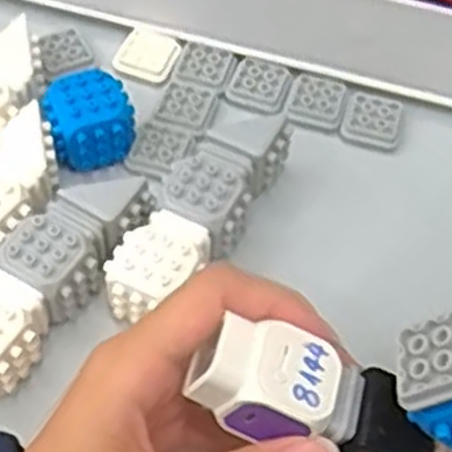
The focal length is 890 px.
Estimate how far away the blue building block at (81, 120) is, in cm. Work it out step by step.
Opposite edges: (75, 71), (107, 167)
Physical size: about 4.5 cm
Size in pixels = sqrt((107 - 75)^2 + (167 - 71)^2) = 101 px
Distance from the camera = focal length * physical size / size in pixels = 890 * 4.5 / 101 = 39.7 cm
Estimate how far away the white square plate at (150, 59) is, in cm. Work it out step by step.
Opposite edges: (119, 46), (174, 65)
Physical size: about 2.9 cm
Size in pixels = sqrt((174 - 119)^2 + (65 - 46)^2) = 58 px
Distance from the camera = focal length * physical size / size in pixels = 890 * 2.9 / 58 = 44.5 cm
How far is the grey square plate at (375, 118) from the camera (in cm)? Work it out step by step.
Opposite edges: (343, 114), (401, 129)
Physical size: about 2.9 cm
Size in pixels = sqrt((401 - 343)^2 + (129 - 114)^2) = 60 px
Distance from the camera = focal length * physical size / size in pixels = 890 * 2.9 / 60 = 43.0 cm
